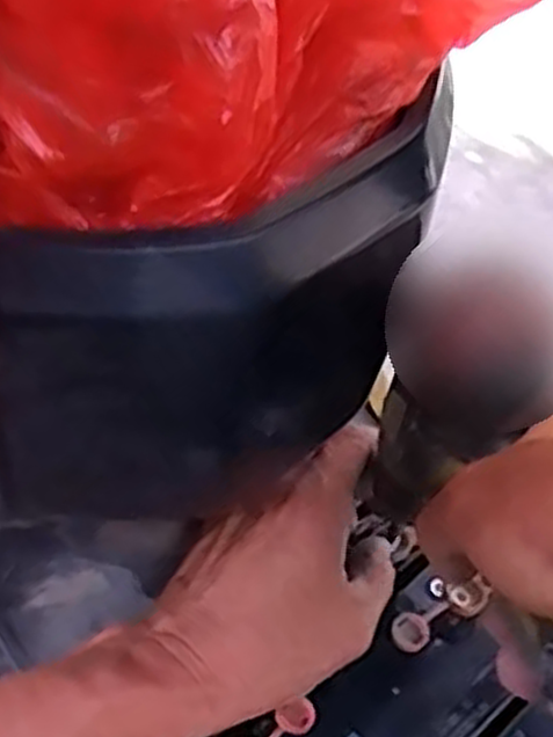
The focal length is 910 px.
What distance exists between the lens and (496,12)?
27.9 cm

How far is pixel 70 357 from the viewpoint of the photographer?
0.26 m

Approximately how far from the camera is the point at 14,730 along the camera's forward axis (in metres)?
0.32

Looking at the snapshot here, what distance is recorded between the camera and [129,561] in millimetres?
418

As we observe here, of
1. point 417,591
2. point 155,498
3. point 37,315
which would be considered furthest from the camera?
point 417,591

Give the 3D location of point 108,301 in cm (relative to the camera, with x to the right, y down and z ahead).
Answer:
(-4.5, -1.8, 24.1)

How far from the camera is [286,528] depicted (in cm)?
37.0

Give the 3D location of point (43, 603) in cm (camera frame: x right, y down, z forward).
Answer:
(-10.3, 10.4, 39.4)

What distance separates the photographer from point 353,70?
0.27m

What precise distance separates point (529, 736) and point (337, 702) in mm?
86

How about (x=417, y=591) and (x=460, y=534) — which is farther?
(x=417, y=591)

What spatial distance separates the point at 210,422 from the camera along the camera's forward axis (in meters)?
0.29

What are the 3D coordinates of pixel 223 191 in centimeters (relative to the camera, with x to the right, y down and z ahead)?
(-1.5, -4.9, 25.5)

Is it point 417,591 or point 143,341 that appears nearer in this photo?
point 143,341

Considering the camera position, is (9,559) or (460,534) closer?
(460,534)

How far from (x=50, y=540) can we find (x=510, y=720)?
224 mm

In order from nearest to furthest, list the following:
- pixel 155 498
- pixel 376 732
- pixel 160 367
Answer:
pixel 160 367 < pixel 155 498 < pixel 376 732

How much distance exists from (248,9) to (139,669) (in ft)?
0.79

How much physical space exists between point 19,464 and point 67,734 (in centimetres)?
10.1

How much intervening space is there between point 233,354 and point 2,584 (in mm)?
173

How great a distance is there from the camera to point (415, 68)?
0.28 meters

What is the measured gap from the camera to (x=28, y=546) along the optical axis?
0.38 metres

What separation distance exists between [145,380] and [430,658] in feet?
0.79
